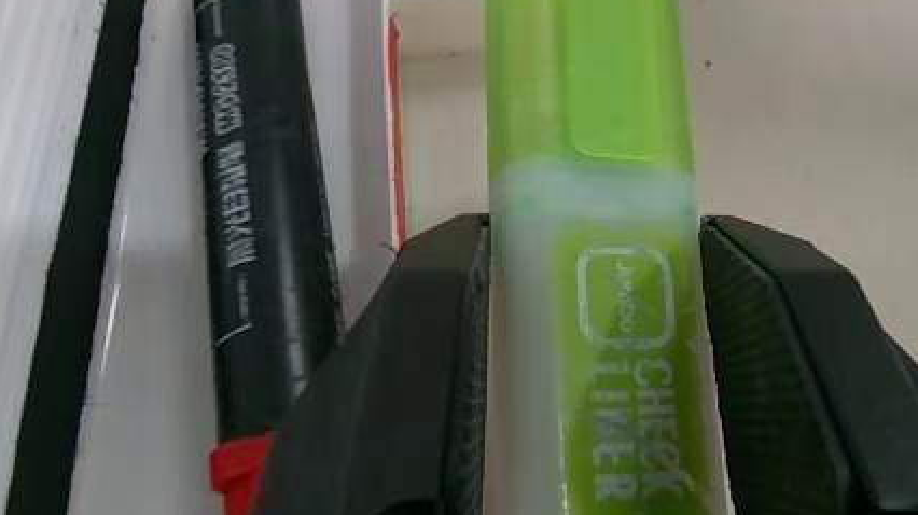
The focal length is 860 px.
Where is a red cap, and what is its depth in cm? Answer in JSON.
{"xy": [240, 466], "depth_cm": 10.3}
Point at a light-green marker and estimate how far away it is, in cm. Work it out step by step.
Pixel: (597, 332)
Edge pixels: (498, 316), (698, 306)
Apparent size = sqrt((698 - 498)^2 + (316 - 306)^2) = 200 px
Actual size ≈ 2.1 cm
Distance from the camera = focal length * actual size / apparent size = 860 * 2.1 / 200 = 9.0 cm
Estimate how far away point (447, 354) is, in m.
0.07
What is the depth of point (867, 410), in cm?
6.3
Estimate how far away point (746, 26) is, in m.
0.16
